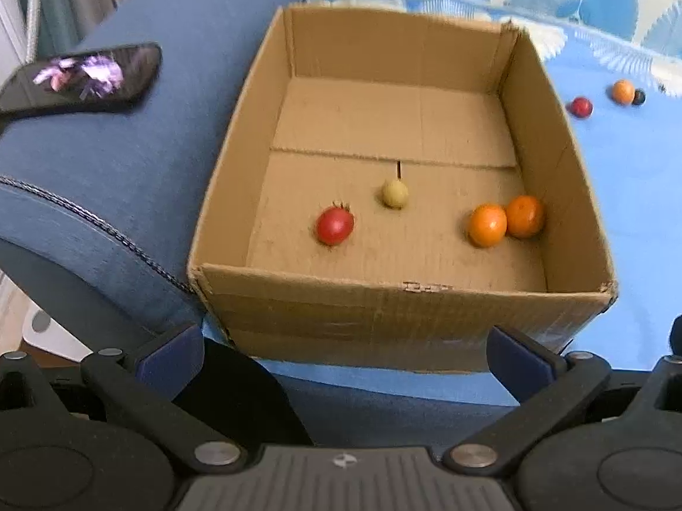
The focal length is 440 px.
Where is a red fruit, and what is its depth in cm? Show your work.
Pixel: (336, 222)
Opposite edges: (319, 240), (349, 210)
Size in the image = √((349 − 319)² + (240 − 210)²) = 42 px
True size ≈ 3.7 cm
Distance = focal length × true size / size in the image = 440 × 3.7 / 42 = 38.8 cm
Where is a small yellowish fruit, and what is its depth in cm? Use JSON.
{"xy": [394, 193], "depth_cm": 40.7}
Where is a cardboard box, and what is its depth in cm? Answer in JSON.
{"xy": [352, 98], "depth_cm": 50.7}
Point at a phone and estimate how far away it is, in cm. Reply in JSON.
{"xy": [101, 79], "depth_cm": 30.2}
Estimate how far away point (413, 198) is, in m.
0.42
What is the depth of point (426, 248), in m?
0.39
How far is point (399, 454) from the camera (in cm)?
6.1
